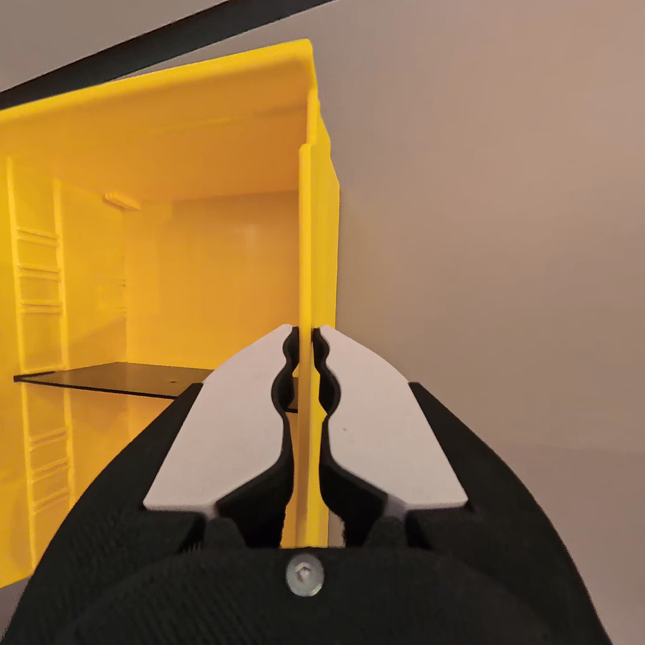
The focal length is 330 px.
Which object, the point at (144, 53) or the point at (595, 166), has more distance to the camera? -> point at (144, 53)
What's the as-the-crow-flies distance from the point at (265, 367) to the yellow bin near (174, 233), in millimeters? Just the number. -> 199
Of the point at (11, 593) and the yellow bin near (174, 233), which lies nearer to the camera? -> yellow bin near (174, 233)
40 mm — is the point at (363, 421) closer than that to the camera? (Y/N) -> N
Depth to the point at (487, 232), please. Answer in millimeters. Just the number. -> 203
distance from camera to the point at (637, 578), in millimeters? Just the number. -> 181
